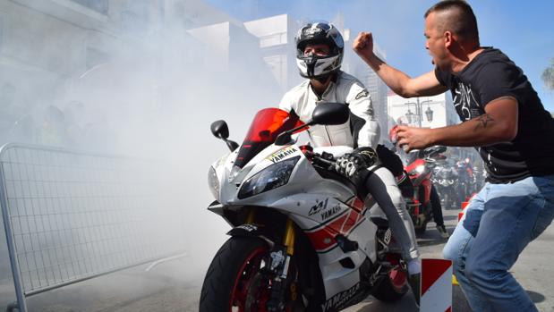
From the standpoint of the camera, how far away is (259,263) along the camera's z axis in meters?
2.17

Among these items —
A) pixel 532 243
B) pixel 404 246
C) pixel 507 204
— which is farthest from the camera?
pixel 532 243

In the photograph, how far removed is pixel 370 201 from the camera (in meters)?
3.17

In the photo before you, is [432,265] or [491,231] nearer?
[491,231]

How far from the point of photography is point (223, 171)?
236 centimetres

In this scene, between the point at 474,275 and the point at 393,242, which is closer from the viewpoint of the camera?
the point at 474,275

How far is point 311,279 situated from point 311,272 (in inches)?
1.5

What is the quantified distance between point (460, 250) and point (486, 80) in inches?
36.0

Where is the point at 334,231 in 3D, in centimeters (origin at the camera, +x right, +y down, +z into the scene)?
(31, 41, 238)

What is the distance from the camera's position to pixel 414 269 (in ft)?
9.71

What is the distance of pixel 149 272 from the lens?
4.77m

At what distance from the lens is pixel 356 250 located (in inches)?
97.5

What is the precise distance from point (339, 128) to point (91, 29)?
16997 millimetres

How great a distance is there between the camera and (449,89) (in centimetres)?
252

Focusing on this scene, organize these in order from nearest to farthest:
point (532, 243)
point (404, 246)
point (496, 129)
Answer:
point (496, 129), point (404, 246), point (532, 243)

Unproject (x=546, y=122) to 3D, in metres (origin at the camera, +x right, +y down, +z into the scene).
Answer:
(1.26, -0.15, 2.06)

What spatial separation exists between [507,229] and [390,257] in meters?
1.19

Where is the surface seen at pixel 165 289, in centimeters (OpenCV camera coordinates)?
(-105, 125, 411)

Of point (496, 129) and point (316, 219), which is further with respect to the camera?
point (316, 219)

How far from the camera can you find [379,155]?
347 cm

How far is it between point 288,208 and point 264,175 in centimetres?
20

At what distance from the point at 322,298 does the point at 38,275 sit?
2327 mm

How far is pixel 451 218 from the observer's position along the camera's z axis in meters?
10.2
